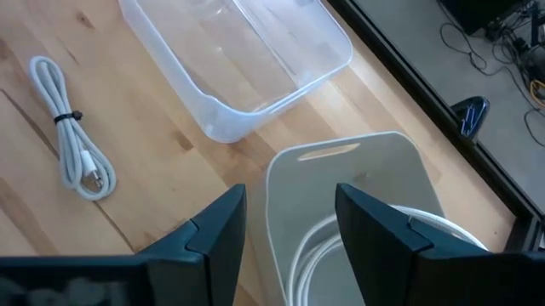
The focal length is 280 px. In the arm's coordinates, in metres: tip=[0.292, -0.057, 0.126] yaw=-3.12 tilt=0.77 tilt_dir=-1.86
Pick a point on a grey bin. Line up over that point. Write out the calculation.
Grey bin: at (358, 170)
Where the gripper would land: (235, 230)
Error right in the picture ≈ 0.109 m
Error up in the picture ≈ 0.056 m
Picture right, in the arm's axes = (cos(yaw), sin(yaw)) = (cos(-3.12), sin(-3.12)) = (-1.000, -0.022)
Picture up, in the arm's axes = (-sin(yaw), cos(yaw)) = (0.022, -1.000)
Move = error right × picture right + error up × picture up = 0.109 × (-1.000, -0.022) + 0.056 × (0.022, -1.000) = (-0.108, -0.058) m
New position = tip + move = (0.292, -0.057) + (-0.108, -0.058) = (0.184, -0.115) m
Length of the move = √((-0.108)² + (-0.058)²) = 0.123 m
Already lined up (within 0.02 m)? 0.123 ≥ 0.02, so no
